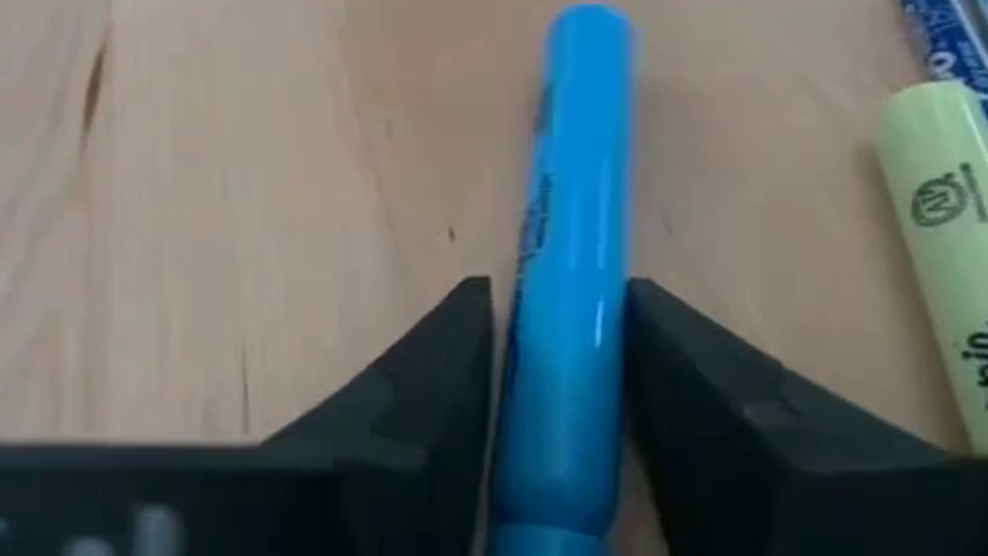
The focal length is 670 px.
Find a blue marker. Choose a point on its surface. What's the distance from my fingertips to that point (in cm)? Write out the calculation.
Where the fingertips would meet: at (565, 326), depth ≈ 10.9 cm
Blue marker: at (571, 232), depth ≈ 9.8 cm
Ahead = object depth - fingertip depth = 9.8 - 10.9 = -1.1 cm
Right of the fingertips ≈ 0.0 cm
Down from the fingertips ≈ -1.6 cm
Distance = sqrt(ahead^2 + right^2 + down^2) = sqrt((-1.1)^2 + 0.0^2 + (-1.6)^2) = 1.9 cm
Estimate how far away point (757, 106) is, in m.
0.133
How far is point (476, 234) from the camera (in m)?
0.114
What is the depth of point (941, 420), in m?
0.097
